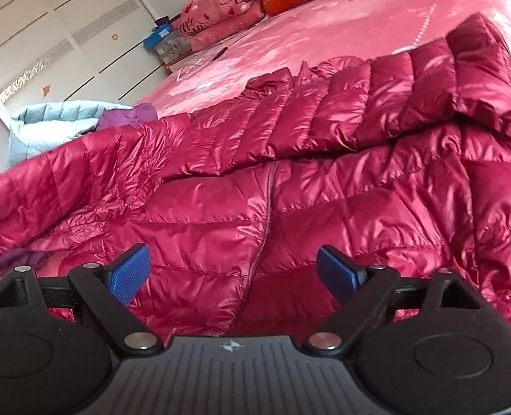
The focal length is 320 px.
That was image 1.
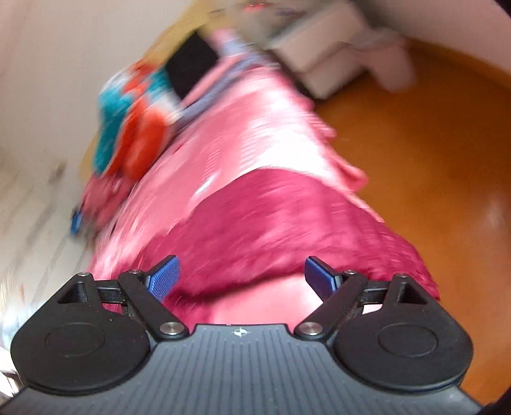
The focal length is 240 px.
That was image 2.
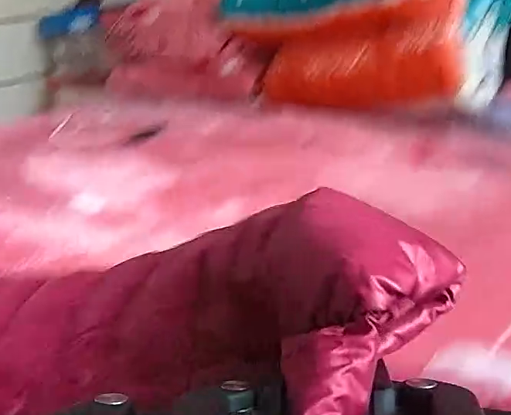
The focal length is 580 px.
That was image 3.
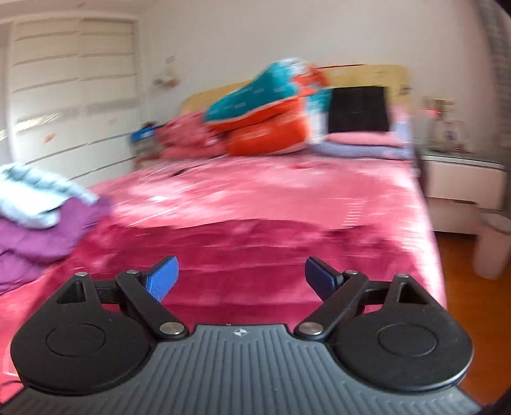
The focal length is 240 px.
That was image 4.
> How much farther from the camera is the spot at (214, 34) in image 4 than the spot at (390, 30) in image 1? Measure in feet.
3.9 ft
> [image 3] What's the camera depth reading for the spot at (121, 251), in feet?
2.1 ft
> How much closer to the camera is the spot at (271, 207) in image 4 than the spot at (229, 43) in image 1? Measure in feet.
2.3 ft
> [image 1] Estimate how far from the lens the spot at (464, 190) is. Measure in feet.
0.5 ft
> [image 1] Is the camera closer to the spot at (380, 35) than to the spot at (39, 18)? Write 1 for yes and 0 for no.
1
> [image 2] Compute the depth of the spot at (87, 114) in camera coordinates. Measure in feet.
4.6 ft
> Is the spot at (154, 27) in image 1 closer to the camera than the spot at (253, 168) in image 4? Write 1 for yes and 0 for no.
0
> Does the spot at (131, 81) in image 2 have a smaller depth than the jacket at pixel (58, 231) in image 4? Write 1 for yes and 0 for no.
0
